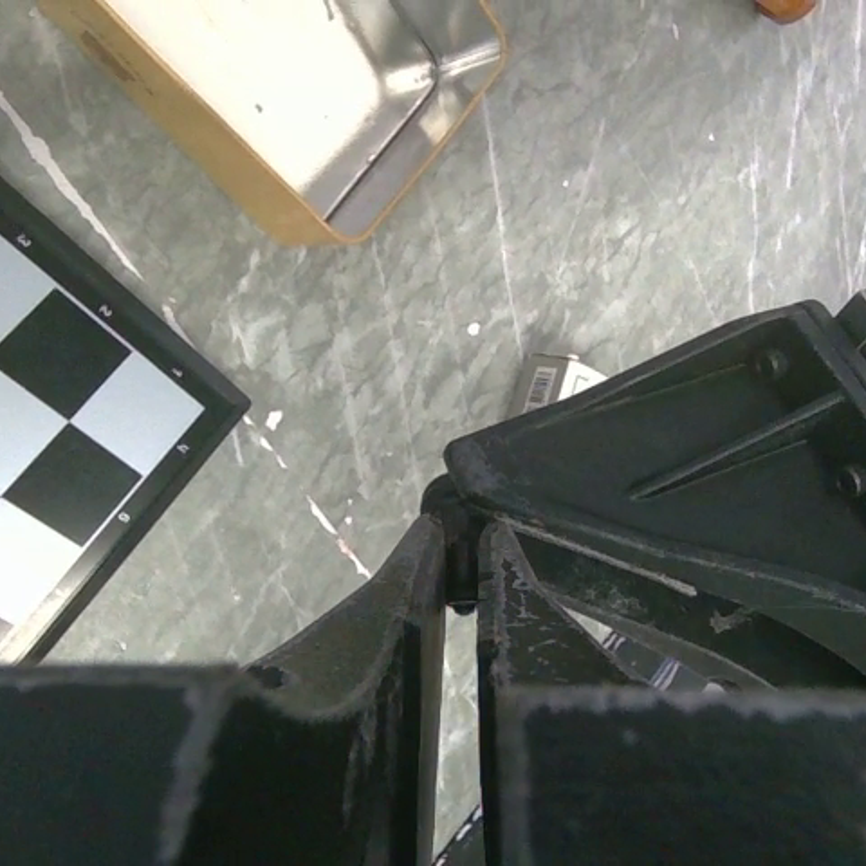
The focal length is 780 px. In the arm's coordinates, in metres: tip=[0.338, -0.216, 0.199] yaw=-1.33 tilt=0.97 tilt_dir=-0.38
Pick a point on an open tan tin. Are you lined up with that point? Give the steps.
Open tan tin: at (296, 91)
Spot straight below the gripper: (169, 427)
Error right in the picture ~ 0.059 m
Error up in the picture ~ 0.131 m
Picture right, in the arm's axes = (cos(yaw), sin(yaw)) = (cos(-1.33), sin(-1.33)) = (0.238, -0.971)
Picture up, in the arm's axes = (-sin(yaw), cos(yaw)) = (0.971, 0.238)
Move = error right * picture right + error up * picture up = 0.059 * (0.238, -0.971) + 0.131 * (0.971, 0.238) = (0.141, -0.026) m
New position = tip + move = (0.338, -0.216) + (0.141, -0.026) = (0.479, -0.242) m
Distance to move = sqrt(0.141**2 + (-0.026)**2) = 0.143 m
Lined up (within 0.02 m)? 0.143 >= 0.02, so no
